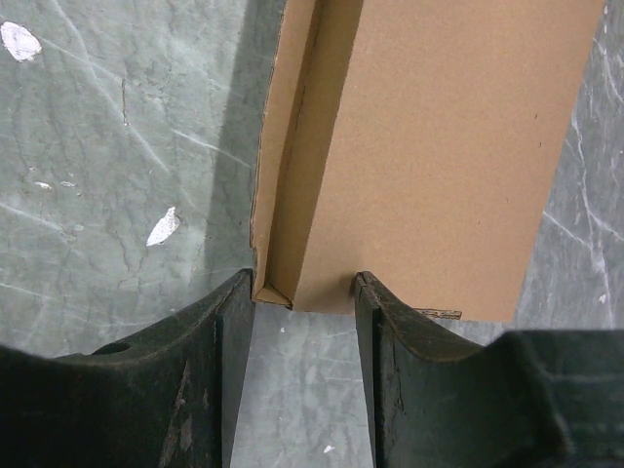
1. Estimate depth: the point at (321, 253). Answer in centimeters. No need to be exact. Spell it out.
fourteen centimetres
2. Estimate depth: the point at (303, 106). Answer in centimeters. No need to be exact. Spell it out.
fifteen centimetres
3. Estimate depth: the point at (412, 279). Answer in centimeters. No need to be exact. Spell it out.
sixteen centimetres
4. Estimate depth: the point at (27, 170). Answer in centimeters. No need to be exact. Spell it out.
twelve centimetres
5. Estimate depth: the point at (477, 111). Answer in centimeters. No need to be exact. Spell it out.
sixteen centimetres
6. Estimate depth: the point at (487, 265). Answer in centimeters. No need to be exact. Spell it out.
eighteen centimetres
